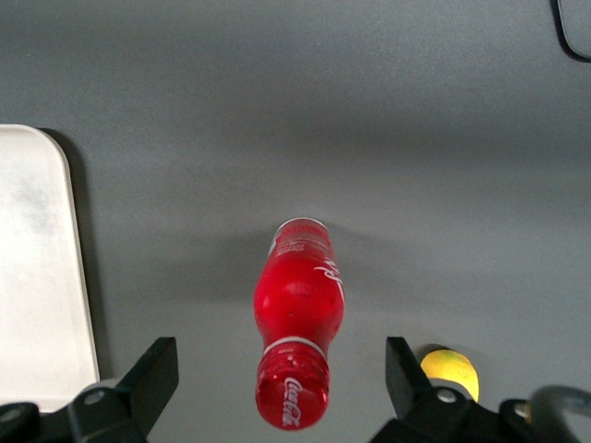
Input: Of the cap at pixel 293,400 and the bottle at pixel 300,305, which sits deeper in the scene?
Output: The bottle.
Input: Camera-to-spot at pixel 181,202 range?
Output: 299 millimetres.
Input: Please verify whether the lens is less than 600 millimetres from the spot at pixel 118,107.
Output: Yes.
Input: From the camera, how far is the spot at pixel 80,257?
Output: 311 millimetres.
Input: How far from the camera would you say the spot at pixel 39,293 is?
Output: 320 millimetres.
